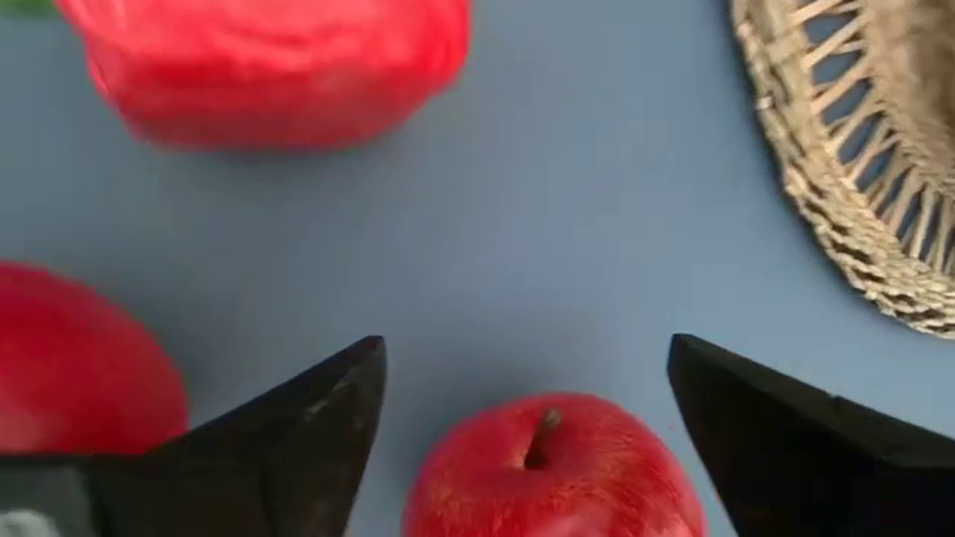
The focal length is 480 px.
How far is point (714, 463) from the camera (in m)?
0.089
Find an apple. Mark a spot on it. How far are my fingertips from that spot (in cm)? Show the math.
Where the fingertips would meet: at (526, 353), depth: about 10.9 cm
Apple: at (557, 470), depth: about 11.7 cm
Ahead = object depth - fingertip depth = 11.7 - 10.9 = 0.8 cm
Right of the fingertips: about 0.8 cm
Down from the fingertips: about 3.0 cm
Distance = sqrt(ahead^2 + right^2 + down^2) = sqrt(0.8^2 + 0.8^2 + 3.0^2) = 3.2 cm
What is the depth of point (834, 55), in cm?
18.9
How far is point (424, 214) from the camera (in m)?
0.150
